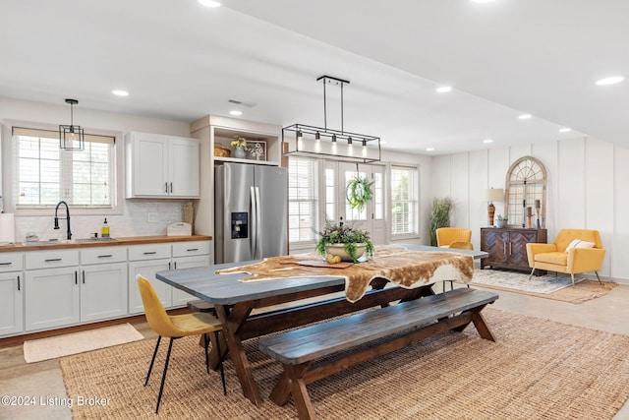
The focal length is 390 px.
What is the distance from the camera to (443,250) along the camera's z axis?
4.35 metres

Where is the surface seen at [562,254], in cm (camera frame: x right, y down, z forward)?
(401, 71, 627)

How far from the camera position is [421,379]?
2826 millimetres

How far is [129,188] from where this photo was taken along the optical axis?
4.76m

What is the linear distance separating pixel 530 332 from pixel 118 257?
438 centimetres

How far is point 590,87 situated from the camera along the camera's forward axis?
10.1ft

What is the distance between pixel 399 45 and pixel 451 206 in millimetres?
6980

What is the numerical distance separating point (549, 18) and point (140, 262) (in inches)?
171

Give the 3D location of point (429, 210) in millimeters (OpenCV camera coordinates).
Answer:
(2696, 23, 9055)

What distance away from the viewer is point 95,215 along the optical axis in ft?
15.4

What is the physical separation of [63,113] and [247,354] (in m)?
3.48

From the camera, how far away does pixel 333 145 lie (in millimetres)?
3646

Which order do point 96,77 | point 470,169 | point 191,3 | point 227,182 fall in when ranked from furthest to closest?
point 470,169 → point 227,182 → point 96,77 → point 191,3

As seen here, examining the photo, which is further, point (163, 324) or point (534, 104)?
point (534, 104)

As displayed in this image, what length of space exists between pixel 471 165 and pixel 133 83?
22.8ft

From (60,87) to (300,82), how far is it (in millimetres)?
2344

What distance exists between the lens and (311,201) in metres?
7.01

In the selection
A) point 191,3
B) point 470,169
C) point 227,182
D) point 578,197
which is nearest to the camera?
point 191,3

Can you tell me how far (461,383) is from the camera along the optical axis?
2.75 meters

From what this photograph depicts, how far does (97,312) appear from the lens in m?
4.17

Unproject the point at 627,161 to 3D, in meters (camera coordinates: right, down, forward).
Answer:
(5.14, -0.79, 6.38)

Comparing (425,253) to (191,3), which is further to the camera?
(425,253)

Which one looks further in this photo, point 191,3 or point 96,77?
point 96,77
